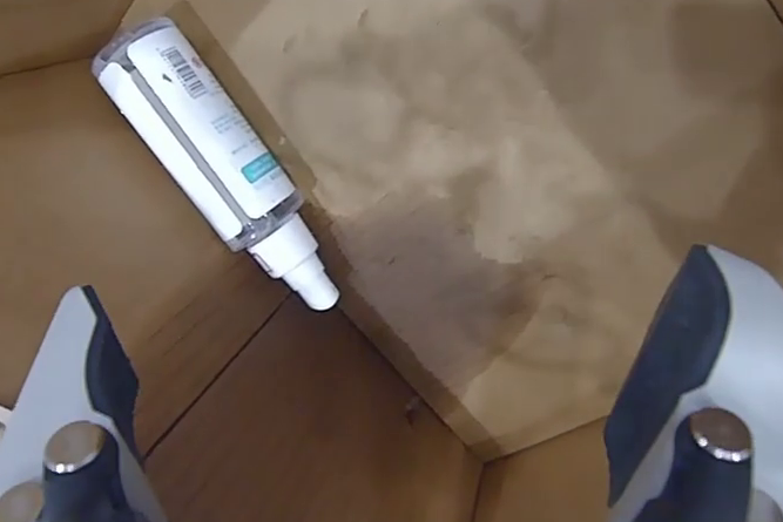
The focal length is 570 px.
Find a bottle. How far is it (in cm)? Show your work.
Position in the image: (210, 149)
Endpoints: (121, 33), (328, 309)
Span in pixels = √((328 - 121)² + (309 - 33)²) = 345 px
Actual span ≈ 14.3 cm
Depth = focal length · actual span / span in pixels = 570 · 14.3 / 345 = 23.6 cm
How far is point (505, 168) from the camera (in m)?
0.233
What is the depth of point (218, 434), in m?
0.217
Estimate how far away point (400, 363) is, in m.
0.296
